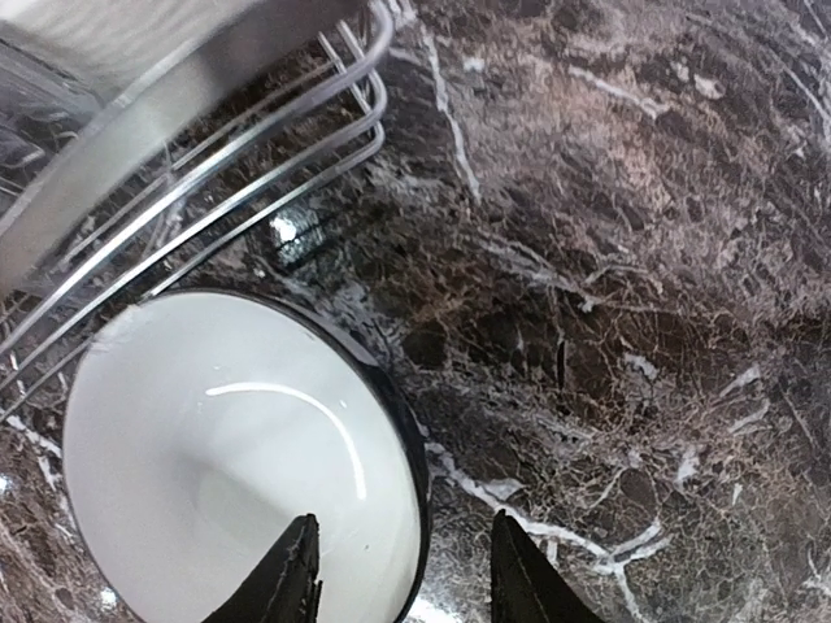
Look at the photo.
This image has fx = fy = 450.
Is the horizontal gap from the white bowl at (223, 415) to the left edge bigger than half the image width?
(A) no (B) yes

(A)

Pushing it toward the image centre, which direction does the dish rack at (290, 139) go: left or right?
(A) left (B) right

(B)

